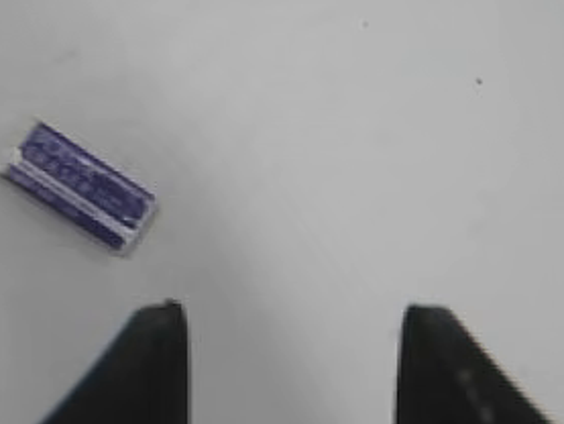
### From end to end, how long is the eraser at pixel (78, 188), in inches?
About 1.7 inches

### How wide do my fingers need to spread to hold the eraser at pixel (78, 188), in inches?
About 0.8 inches

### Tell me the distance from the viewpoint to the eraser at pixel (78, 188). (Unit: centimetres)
About 29.5 centimetres

